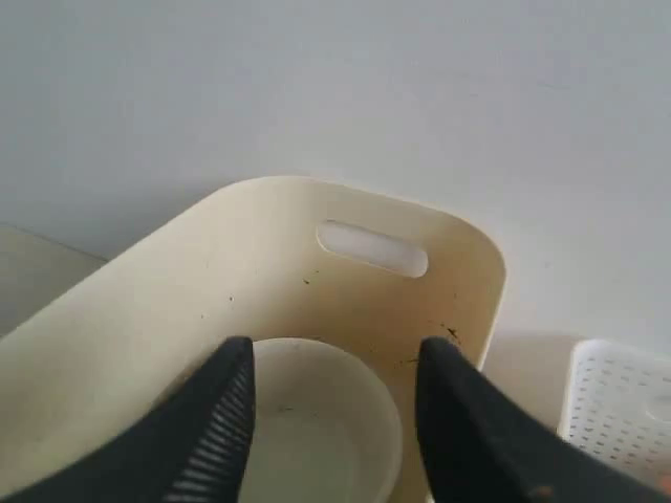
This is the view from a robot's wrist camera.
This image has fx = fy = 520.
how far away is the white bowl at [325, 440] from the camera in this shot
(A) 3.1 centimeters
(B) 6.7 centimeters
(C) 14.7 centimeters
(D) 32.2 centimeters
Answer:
(D)
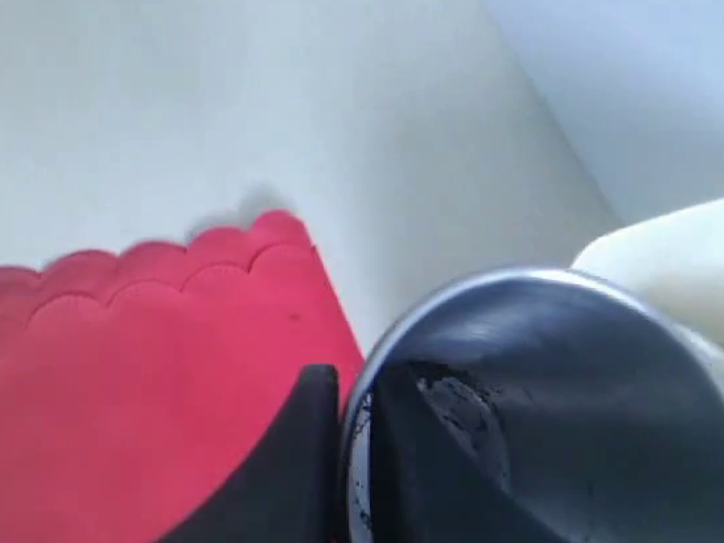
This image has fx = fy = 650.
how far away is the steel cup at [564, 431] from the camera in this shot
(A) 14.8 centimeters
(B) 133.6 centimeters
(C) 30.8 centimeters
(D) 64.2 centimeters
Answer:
(A)
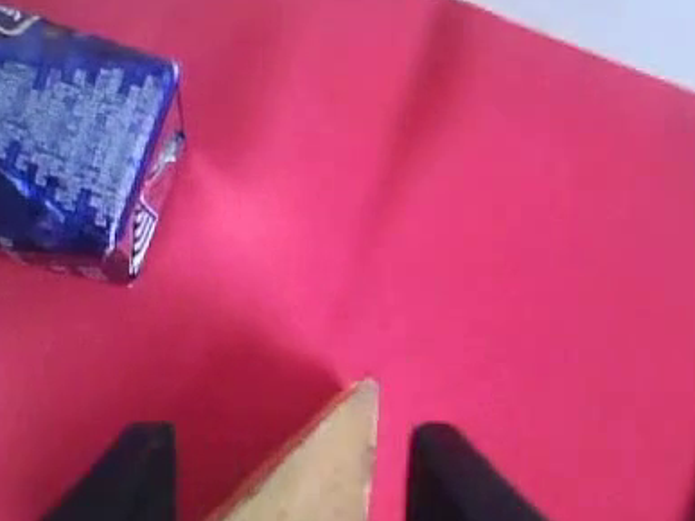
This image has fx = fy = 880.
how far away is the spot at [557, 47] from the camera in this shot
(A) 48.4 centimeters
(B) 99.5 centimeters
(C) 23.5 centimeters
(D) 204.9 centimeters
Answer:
(C)
